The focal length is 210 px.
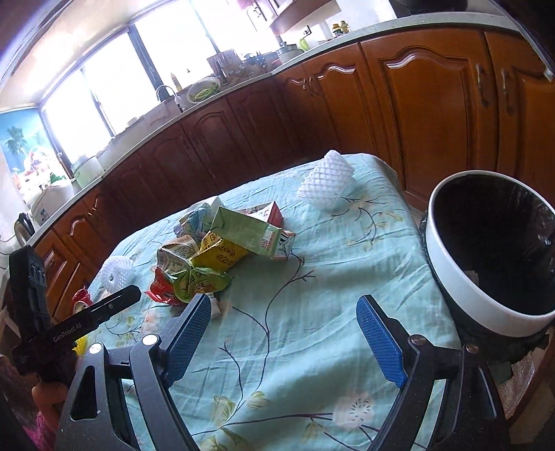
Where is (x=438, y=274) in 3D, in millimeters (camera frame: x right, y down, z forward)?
(132, 31, 143)

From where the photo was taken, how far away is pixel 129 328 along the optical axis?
255 millimetres

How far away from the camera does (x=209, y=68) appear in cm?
137.4

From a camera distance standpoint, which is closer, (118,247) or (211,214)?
(211,214)

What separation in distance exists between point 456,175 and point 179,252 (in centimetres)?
37.7

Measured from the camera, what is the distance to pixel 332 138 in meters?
1.09

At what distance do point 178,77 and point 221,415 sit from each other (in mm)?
2203

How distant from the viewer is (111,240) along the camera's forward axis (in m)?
1.01

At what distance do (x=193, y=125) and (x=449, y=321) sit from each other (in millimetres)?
1541

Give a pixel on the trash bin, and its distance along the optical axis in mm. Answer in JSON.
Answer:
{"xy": [461, 278], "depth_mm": 111}

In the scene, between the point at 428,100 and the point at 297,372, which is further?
the point at 428,100

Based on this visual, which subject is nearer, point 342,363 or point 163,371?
point 163,371

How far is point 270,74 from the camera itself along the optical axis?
1.16m

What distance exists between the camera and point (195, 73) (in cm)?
138.3

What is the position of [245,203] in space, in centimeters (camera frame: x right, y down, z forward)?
(-7.0, -6.6, 39.6)

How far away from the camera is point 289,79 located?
103.6 cm

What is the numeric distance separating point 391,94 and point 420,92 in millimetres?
131

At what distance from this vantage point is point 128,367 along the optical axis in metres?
0.05
